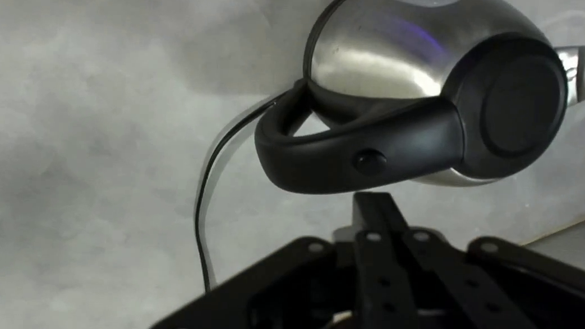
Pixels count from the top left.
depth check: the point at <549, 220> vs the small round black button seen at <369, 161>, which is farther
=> Checking the point at <549, 220> against the small round black button seen at <369, 161>, the farther from the camera turns out to be the point at <549, 220>.
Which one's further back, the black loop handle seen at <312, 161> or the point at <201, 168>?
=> Depth comparison of the black loop handle seen at <312, 161> and the point at <201, 168>: the farther is the point at <201, 168>.
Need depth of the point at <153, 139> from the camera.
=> In this image, the depth of the point at <153, 139> is roughly 439 mm.
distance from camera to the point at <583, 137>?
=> Measured from the camera, the point at <583, 137> is 499 mm away.
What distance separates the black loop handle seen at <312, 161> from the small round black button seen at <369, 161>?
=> A straight line from the black loop handle seen at <312, 161> to the small round black button seen at <369, 161> would be 31 mm long.
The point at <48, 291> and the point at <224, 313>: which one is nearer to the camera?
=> The nearer to the camera, of the point at <48, 291> and the point at <224, 313>, is the point at <224, 313>.
